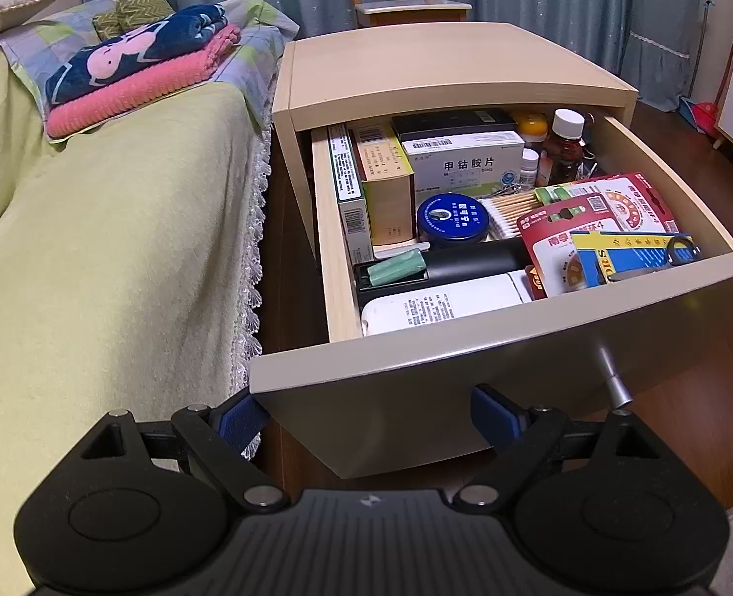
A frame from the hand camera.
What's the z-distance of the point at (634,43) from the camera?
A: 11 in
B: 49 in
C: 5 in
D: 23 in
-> B
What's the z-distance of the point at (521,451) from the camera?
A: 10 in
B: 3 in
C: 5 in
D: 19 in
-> B
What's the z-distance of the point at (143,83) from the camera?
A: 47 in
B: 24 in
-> B
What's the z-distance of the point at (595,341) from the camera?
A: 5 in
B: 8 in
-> A
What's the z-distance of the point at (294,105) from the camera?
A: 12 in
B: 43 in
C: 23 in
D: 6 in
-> A
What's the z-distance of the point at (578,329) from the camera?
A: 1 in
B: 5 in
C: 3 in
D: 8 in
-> B
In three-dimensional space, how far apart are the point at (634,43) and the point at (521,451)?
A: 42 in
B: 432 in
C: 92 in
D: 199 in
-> C
